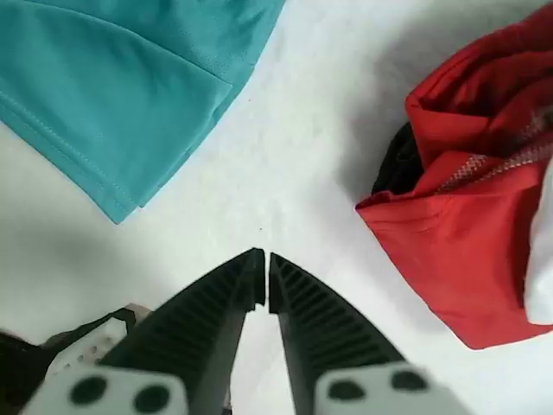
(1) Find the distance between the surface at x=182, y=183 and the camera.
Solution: Somewhere near 232 mm.
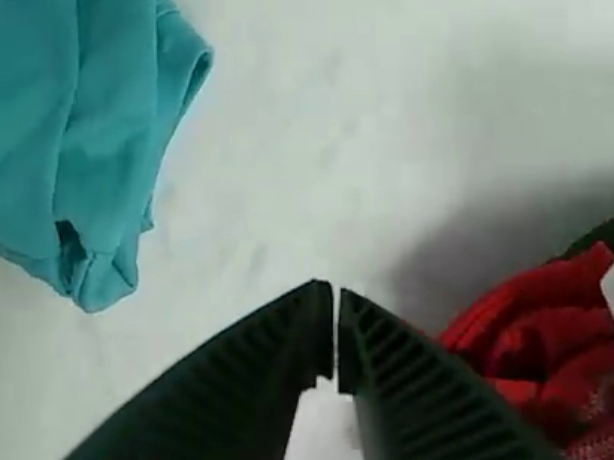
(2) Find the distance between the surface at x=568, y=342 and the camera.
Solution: Somewhere near 219 mm.
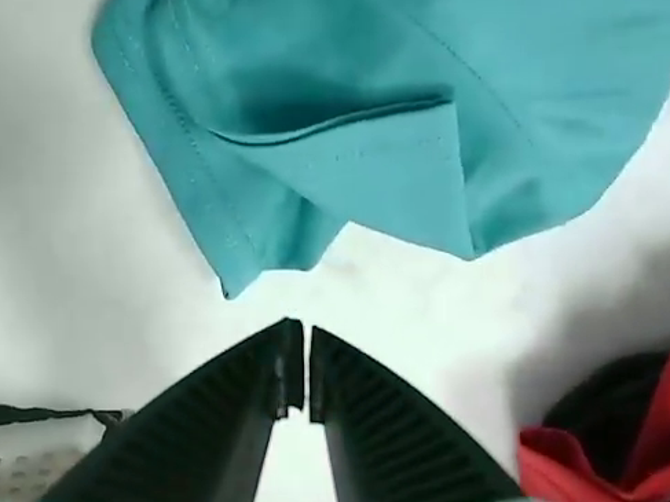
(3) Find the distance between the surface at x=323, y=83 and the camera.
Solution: Somewhere near 184 mm.
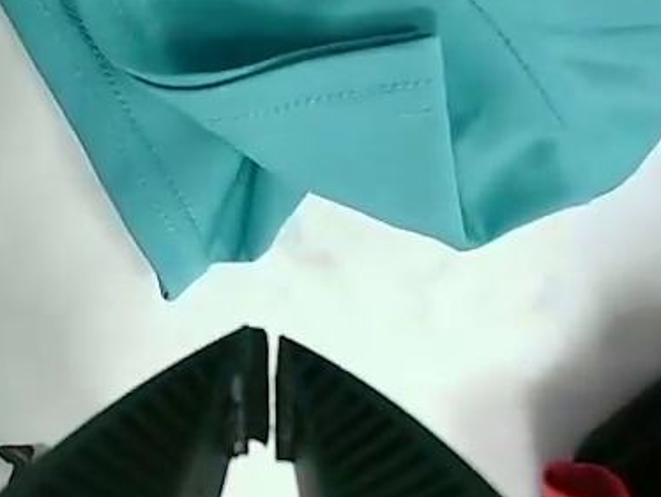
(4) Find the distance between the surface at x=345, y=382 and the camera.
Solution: Somewhere near 121 mm.
